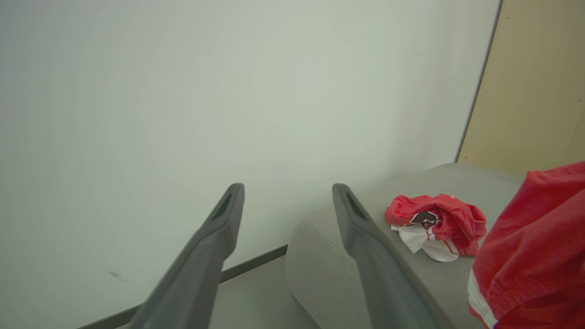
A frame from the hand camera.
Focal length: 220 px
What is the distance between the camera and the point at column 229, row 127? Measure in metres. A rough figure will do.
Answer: 0.65
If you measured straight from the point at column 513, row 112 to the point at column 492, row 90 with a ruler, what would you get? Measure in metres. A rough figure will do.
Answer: 0.18
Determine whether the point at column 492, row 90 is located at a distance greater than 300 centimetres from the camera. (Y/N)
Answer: N.
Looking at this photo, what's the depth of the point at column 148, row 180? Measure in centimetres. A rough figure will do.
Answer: 56
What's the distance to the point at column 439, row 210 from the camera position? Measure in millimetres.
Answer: 400
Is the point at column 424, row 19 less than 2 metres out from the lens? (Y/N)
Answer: Y.
